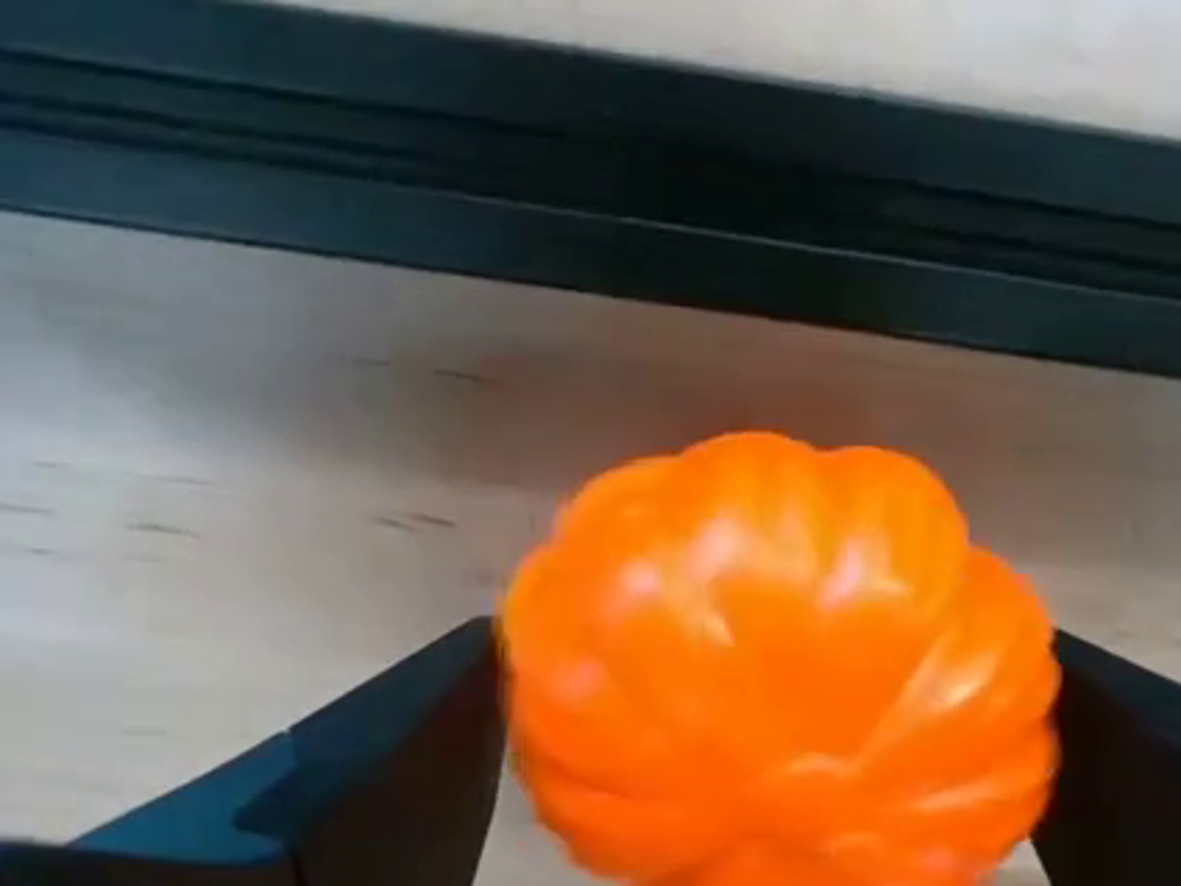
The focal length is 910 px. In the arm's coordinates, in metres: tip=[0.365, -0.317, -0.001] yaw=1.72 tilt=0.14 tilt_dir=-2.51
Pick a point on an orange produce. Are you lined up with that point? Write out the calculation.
Orange produce: at (772, 689)
Where the gripper would land: (760, 656)
Offset right in the picture ≈ 0.001 m
Offset up in the picture ≈ 0.011 m (measured parallel to the ground, though from here the point appears below the landing spot)
Picture right, in the arm's axes = (cos(yaw), sin(yaw)) = (cos(1.72), sin(1.72)) = (-0.149, 0.989)
Picture up, in the arm's axes = (-sin(yaw), cos(yaw)) = (-0.989, -0.149)
Move = offset right · picture right + offset up · picture up = 0.001 · (-0.149, 0.989) + 0.011 · (-0.989, -0.149) = (-0.011, -0.001) m
Target = tip + move = (0.365, -0.317) + (-0.011, -0.001) = (0.354, -0.318) m
Length of the move = √((-0.011)² + (-0.001)²) = 0.011 m
Lined up (within 0.02 m)? 0.011 < 0.02, so yes
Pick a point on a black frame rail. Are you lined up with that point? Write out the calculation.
Black frame rail: at (686, 188)
Where the gripper would land: (760, 656)
Offset right in the picture ≈ -0.009 m
Offset up in the picture ≈ 0.054 m
Picture right, in the arm's axes = (cos(yaw), sin(yaw)) = (cos(1.72), sin(1.72)) = (-0.149, 0.989)
Picture up, in the arm's axes = (-sin(yaw), cos(yaw)) = (-0.989, -0.149)
Move = offset right · picture right + offset up · picture up = -0.009 · (-0.149, 0.989) + 0.054 · (-0.989, -0.149) = (-0.052, -0.017) m
Target = tip + move = (0.365, -0.317) + (-0.052, -0.017) = (0.313, -0.334) m
Length of the move = √((-0.052)² + (-0.017)²) = 0.055 m
Lined up (within 0.02 m)? 0.055 ≥ 0.02, so no
